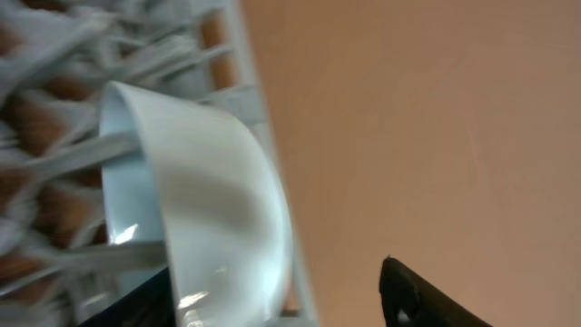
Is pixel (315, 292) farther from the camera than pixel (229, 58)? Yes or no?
Yes
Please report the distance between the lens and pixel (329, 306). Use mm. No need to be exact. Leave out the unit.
363
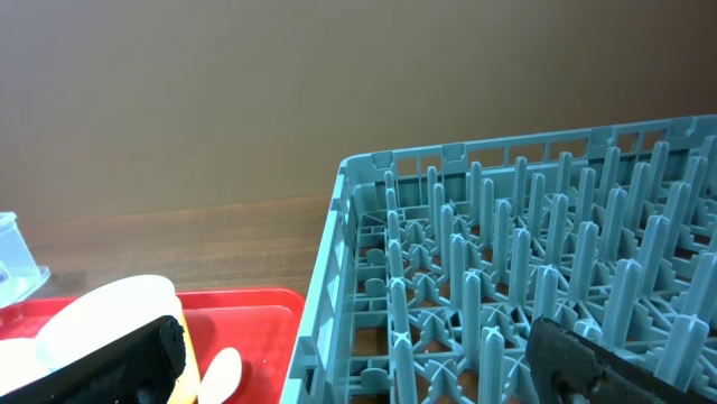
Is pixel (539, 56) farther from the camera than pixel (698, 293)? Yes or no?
Yes
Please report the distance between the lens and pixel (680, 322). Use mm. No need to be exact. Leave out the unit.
204
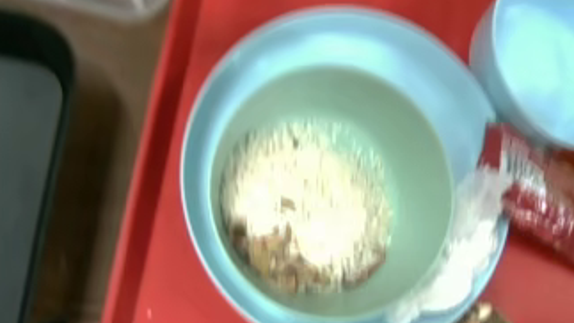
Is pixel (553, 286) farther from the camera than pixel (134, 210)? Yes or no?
Yes
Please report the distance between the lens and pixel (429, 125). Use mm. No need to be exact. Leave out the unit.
314
